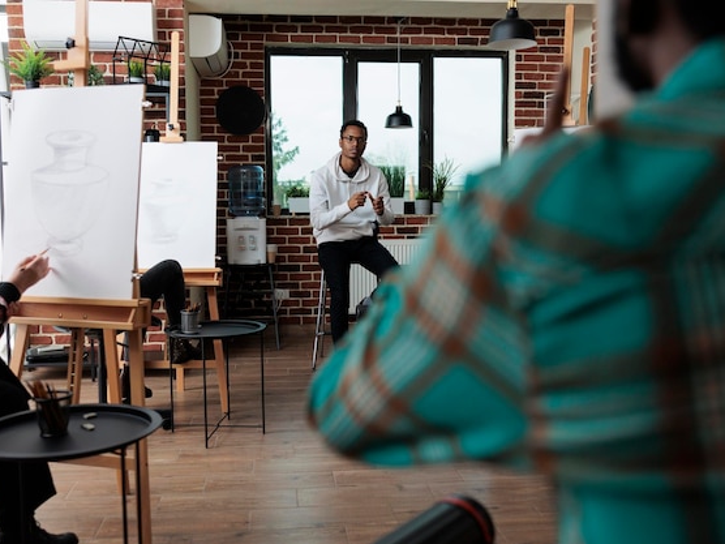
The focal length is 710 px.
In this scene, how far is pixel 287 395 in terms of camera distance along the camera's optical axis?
3836 millimetres

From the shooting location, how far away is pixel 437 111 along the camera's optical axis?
6074mm

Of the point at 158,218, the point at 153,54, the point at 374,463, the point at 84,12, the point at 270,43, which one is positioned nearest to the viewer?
the point at 374,463

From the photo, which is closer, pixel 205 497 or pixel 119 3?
pixel 205 497

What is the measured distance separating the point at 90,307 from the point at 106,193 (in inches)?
15.2

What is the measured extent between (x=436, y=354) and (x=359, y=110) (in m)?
5.66

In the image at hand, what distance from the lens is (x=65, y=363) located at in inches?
169

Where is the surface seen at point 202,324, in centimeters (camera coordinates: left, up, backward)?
(74, -24, -327)

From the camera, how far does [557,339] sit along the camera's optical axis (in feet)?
1.54

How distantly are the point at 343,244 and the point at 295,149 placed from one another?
1.89 m

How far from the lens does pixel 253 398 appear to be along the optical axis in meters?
3.79

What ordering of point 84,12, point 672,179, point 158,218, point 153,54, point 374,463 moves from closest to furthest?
point 672,179
point 374,463
point 84,12
point 158,218
point 153,54

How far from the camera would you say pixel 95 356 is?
4.15m

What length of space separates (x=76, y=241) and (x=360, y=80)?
13.2ft

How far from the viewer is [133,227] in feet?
7.75

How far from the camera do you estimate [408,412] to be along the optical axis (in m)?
0.54

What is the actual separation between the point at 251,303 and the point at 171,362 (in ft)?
7.87

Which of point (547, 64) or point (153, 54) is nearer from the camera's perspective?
point (153, 54)

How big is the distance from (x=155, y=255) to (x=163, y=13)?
1.83m

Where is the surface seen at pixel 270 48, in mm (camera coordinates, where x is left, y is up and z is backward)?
(761, 1846, -5883)

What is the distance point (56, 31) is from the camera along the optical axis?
4271mm

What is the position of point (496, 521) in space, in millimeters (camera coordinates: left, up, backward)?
(-425, -793, -2275)
